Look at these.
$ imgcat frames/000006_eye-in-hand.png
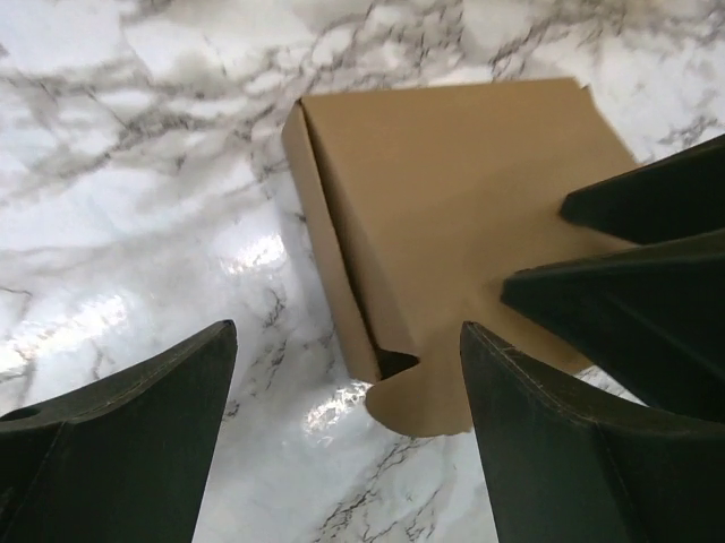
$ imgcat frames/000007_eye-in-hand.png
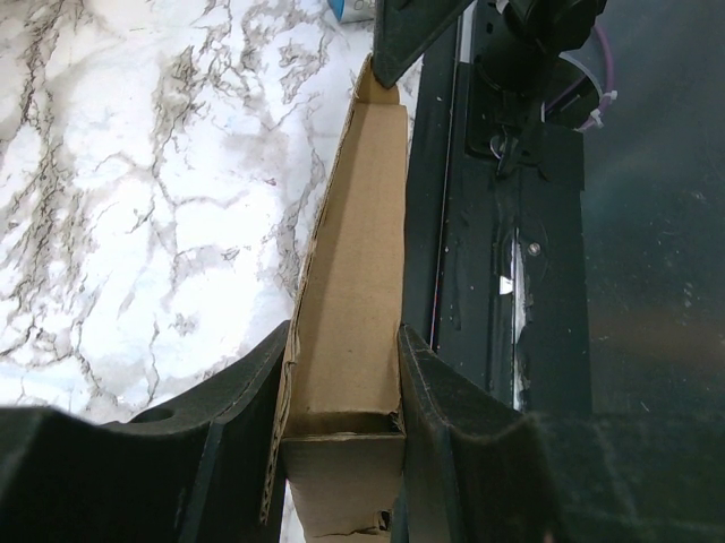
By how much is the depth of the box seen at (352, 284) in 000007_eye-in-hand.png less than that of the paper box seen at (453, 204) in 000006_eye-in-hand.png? 56 mm.
